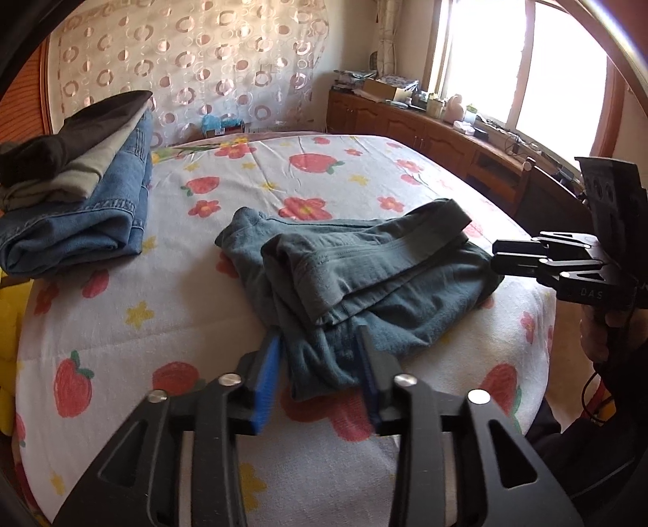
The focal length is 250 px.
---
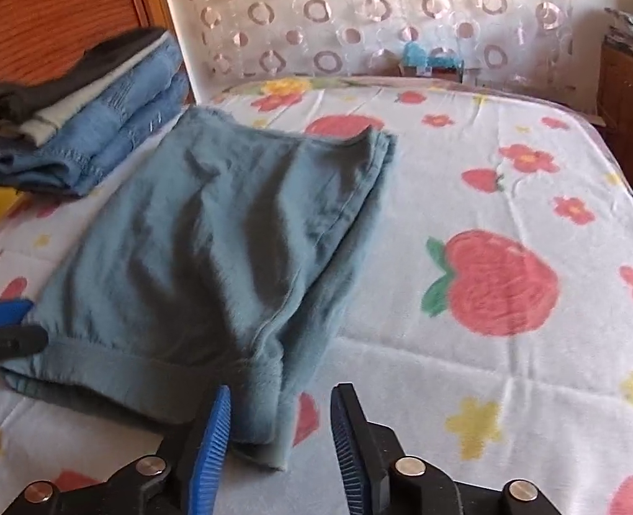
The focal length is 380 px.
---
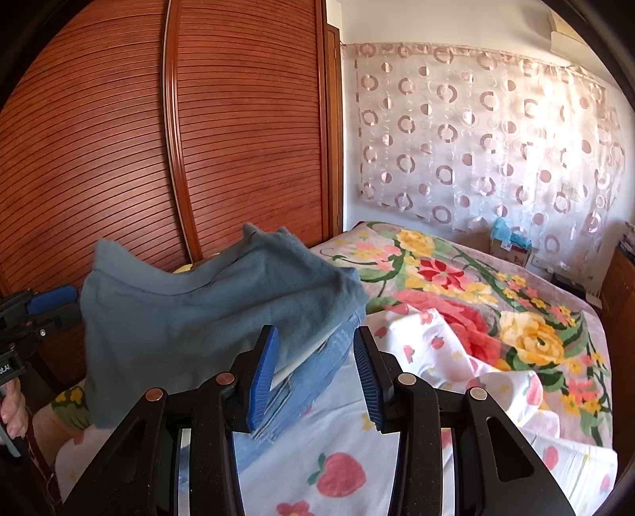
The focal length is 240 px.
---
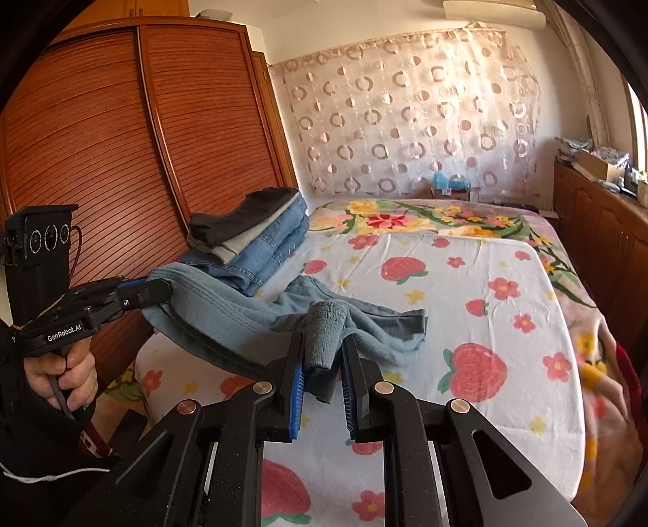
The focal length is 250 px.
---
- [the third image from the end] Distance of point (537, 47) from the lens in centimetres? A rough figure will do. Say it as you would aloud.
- One hundred sixty centimetres.
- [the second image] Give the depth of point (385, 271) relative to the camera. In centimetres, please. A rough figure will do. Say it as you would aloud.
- Twenty-one centimetres.
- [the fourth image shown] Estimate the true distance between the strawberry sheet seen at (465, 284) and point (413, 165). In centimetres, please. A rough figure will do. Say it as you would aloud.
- One hundred ninety-two centimetres.
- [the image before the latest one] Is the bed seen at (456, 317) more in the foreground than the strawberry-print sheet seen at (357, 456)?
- No.
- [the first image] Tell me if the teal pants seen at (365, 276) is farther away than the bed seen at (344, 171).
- No.
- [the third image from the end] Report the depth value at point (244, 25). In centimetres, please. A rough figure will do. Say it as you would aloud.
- One hundred ninety-eight centimetres.
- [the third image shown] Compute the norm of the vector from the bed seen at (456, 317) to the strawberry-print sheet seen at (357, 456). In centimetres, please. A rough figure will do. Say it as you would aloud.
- Sixty-two centimetres.
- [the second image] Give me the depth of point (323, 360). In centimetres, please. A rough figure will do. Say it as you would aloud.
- Eighteen centimetres.
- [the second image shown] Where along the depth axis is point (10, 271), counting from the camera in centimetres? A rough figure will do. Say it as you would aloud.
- Twenty-nine centimetres.
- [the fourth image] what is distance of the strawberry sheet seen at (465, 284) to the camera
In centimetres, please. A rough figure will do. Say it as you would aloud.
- Thirty-four centimetres.
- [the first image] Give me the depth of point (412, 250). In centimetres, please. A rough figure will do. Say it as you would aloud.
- Eighteen centimetres.
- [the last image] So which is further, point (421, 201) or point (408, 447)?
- Point (421, 201).
